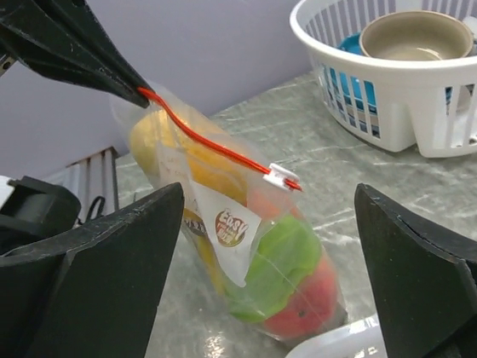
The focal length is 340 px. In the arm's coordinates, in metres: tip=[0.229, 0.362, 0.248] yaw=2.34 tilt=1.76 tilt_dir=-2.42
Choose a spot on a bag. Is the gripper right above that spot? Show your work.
Bag: pixel (281, 290)
Where the gripper would land: below the picture
Gap right in the picture ≈ -0.019 m
Gap up in the picture ≈ 0.012 m
Picture right, in the arm's axes = (cos(yaw), sin(yaw)) = (cos(2.34), sin(2.34)) = (-0.696, 0.718)
Picture up, in the arm's axes = (-sin(yaw), cos(yaw)) = (-0.718, -0.696)
Move = gap right × picture right + gap up × picture up = -0.019 × (-0.696, 0.718) + 0.012 × (-0.718, -0.696) = (0.005, -0.022) m
Target = tip + move = (0.229, 0.362) + (0.005, -0.022) = (0.234, 0.340) m
Length of the move = √(0.005² + (-0.022)²) = 0.023 m
Lined up (within 0.02 m)? 0.023 ≥ 0.02, so no
